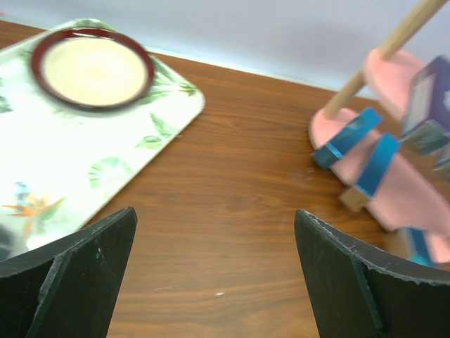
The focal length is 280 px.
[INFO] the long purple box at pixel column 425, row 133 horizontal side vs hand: right
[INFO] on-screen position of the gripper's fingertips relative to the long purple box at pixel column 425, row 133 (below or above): below
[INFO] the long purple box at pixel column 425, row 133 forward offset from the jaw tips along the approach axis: 0.183 m
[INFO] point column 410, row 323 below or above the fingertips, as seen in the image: below
